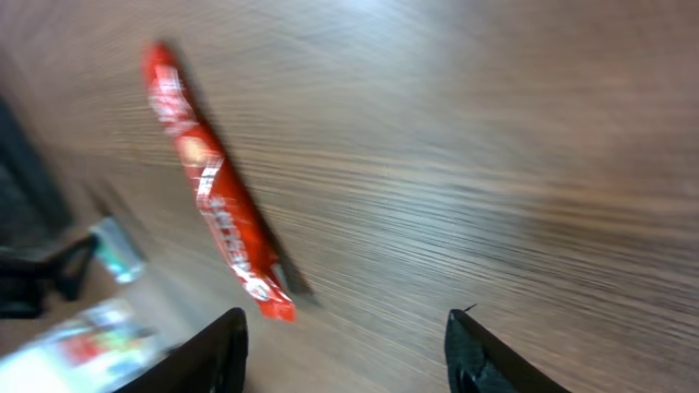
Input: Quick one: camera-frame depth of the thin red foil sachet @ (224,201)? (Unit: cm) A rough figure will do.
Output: I'd say 18 centimetres.
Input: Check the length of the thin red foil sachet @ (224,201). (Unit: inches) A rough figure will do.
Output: About 6 inches, I think.
